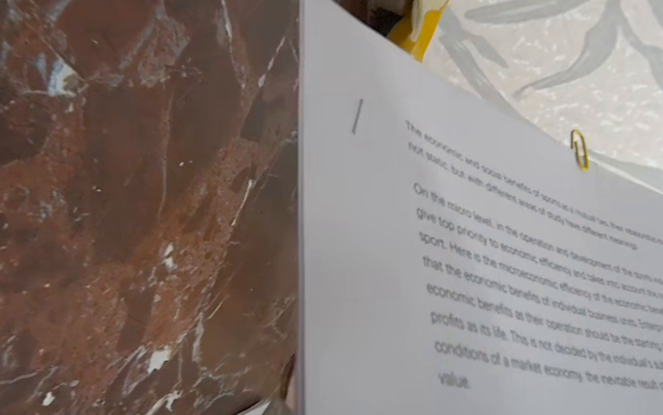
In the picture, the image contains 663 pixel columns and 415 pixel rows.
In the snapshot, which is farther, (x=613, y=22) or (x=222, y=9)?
(x=613, y=22)

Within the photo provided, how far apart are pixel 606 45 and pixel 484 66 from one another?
0.383 feet

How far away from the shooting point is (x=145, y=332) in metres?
0.265

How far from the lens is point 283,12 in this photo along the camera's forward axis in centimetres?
26.1

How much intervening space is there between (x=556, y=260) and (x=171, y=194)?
0.524 ft

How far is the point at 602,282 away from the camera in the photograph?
0.190 meters

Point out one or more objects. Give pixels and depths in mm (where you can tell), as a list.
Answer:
- highlighted document [557, 318]: 168 mm
- gold paperclip [578, 149]

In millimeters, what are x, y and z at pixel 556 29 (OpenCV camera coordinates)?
(209, -153, 475)

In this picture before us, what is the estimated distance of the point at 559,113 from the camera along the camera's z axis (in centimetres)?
53.2

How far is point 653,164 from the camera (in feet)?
1.696

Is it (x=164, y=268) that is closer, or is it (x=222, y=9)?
(x=222, y=9)

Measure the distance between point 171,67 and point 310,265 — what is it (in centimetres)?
11.0

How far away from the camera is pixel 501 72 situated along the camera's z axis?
0.532 meters

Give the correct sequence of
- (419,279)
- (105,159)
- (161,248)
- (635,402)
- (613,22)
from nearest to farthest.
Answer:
1. (419,279)
2. (635,402)
3. (105,159)
4. (161,248)
5. (613,22)

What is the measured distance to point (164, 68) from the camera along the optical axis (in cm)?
19.8

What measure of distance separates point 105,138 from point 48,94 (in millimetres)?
29

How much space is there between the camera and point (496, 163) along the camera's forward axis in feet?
0.621

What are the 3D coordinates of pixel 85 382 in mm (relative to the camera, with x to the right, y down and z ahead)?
(-105, 70, 235)
